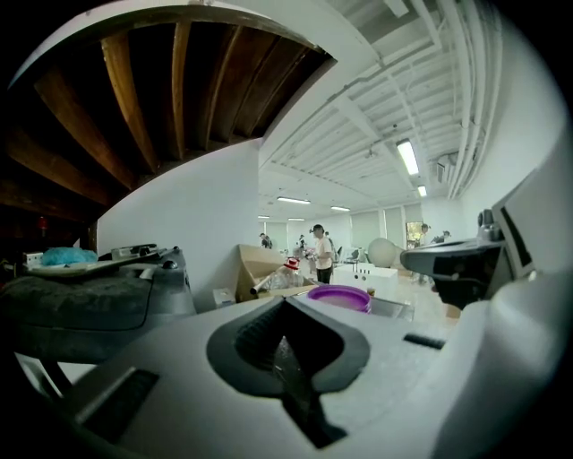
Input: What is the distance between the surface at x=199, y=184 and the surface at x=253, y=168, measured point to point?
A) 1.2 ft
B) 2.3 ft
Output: B
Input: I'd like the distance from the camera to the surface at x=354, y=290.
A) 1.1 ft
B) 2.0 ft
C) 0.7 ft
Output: A
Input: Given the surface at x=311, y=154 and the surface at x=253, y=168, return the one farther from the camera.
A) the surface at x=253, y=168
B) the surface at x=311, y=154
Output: B
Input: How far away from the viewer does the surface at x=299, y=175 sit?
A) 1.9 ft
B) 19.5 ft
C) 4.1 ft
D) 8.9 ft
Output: D
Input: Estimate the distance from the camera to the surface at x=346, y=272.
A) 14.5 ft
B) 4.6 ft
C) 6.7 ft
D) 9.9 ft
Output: D
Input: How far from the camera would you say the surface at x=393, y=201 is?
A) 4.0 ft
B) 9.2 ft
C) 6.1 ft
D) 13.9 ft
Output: D
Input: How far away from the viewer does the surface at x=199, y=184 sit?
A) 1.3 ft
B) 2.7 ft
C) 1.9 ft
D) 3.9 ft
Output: D
